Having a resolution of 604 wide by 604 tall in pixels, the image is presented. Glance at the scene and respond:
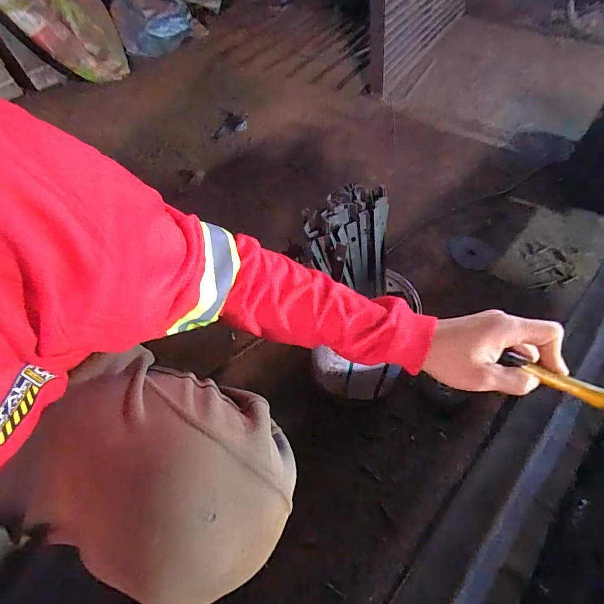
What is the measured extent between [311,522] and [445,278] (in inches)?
23.19

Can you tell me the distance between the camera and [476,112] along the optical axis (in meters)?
1.28

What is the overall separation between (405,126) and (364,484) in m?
1.08

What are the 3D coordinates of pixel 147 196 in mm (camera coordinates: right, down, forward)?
(-108, -74, 262)

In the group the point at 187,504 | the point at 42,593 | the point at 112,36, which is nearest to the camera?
the point at 187,504

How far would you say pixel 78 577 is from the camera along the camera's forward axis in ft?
1.71

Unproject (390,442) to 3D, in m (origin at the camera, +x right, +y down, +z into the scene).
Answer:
(0.153, 0.241, 0.645)

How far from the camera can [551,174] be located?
102.9 centimetres

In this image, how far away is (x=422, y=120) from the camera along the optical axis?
4.171 feet

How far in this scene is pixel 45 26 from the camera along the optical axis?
1.17 m

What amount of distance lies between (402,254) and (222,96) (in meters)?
0.93

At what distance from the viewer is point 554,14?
1.75 m

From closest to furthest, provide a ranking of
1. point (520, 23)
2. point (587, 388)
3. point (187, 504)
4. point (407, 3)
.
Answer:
point (187, 504) < point (587, 388) < point (407, 3) < point (520, 23)

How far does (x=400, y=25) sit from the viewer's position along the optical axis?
1.25 m

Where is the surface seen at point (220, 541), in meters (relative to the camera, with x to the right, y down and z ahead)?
(-0.048, 0.141, 0.220)

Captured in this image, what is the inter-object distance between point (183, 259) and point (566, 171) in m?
1.12

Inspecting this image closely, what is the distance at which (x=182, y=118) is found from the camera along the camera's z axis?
4.022 feet

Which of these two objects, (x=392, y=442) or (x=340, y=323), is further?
(x=392, y=442)

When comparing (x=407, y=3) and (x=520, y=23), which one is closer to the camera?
(x=407, y=3)

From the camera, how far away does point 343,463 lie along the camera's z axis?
2.103 ft

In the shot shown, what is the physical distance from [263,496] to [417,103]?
4.503ft

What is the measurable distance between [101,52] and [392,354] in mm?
1530

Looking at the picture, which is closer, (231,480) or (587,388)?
(231,480)
